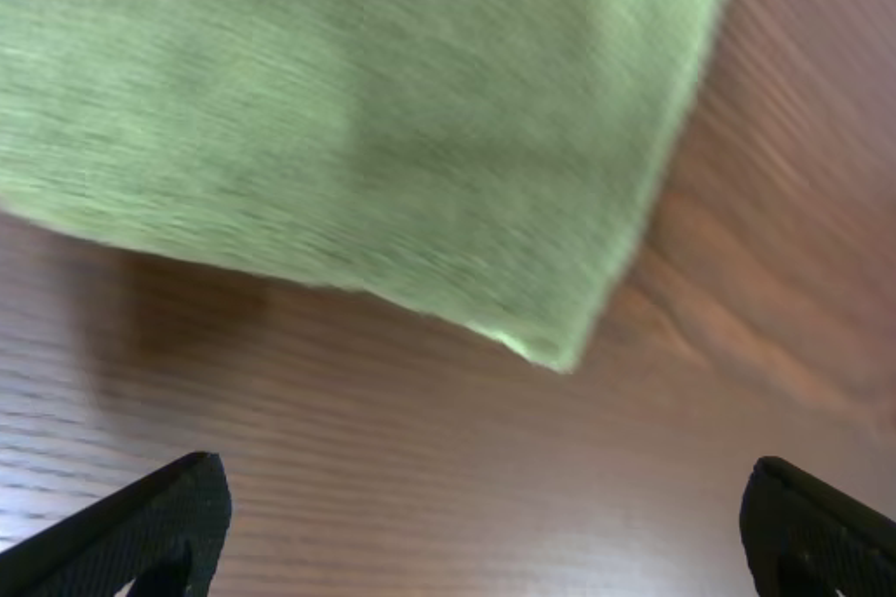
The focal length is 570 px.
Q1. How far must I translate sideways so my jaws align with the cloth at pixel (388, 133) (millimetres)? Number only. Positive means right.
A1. -22

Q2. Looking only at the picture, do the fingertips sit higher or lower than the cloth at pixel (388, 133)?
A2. lower

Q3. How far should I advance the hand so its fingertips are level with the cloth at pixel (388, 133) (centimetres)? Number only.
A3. 6.9

